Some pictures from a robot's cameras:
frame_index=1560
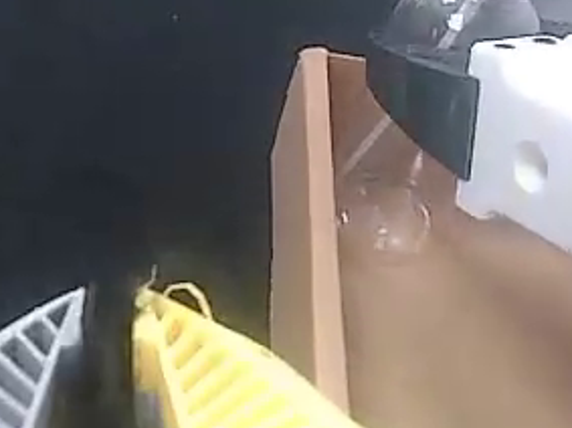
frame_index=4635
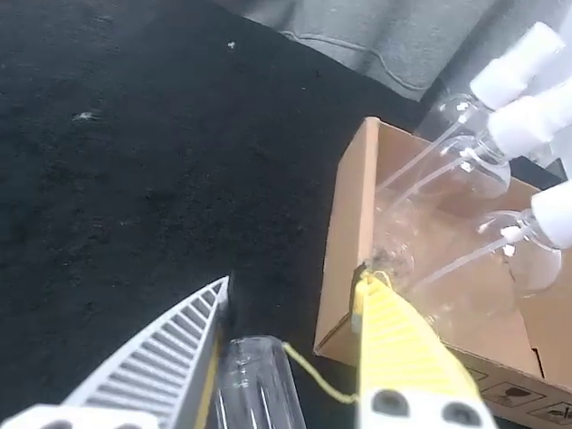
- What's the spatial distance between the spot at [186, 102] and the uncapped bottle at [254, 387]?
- Around 24 cm.
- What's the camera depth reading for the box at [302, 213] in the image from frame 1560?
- 27 cm or so.
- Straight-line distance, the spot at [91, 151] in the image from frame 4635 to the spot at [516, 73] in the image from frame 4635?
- Looks like 25 cm.
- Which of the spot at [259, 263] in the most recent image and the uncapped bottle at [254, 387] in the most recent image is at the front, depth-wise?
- Closer: the uncapped bottle at [254, 387] in the most recent image
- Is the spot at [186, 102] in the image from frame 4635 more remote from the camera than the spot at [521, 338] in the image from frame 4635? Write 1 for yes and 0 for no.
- 1
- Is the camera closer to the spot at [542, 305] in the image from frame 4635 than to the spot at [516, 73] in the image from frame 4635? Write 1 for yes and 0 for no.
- 0
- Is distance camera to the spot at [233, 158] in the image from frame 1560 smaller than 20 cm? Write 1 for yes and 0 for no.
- 0
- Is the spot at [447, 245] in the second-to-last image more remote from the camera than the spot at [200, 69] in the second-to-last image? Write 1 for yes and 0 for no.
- 0
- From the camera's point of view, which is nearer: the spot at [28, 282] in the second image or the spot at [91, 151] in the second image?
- The spot at [28, 282] in the second image is in front.
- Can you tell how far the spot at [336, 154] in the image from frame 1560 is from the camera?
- It's roughly 34 cm from the lens.
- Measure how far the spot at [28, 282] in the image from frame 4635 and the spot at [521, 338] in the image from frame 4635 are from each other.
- Straight line: 29 cm.
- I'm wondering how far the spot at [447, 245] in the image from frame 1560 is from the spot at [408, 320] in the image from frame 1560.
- I get 4 cm.
